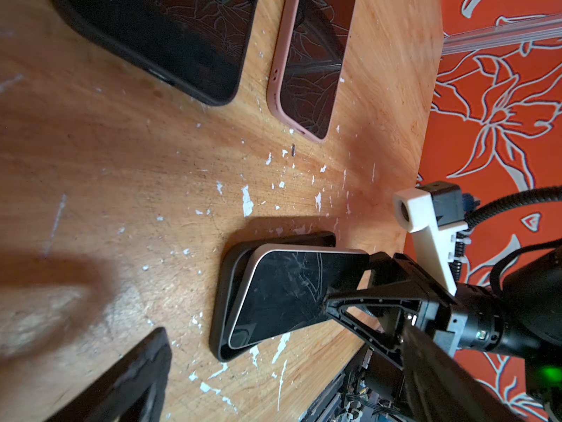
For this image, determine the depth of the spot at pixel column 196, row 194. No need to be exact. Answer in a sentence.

It's about 0.13 m away.

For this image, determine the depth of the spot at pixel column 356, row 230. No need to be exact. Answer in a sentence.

It's about 0.33 m away.

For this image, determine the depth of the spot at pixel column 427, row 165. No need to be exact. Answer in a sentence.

It's about 0.71 m away.

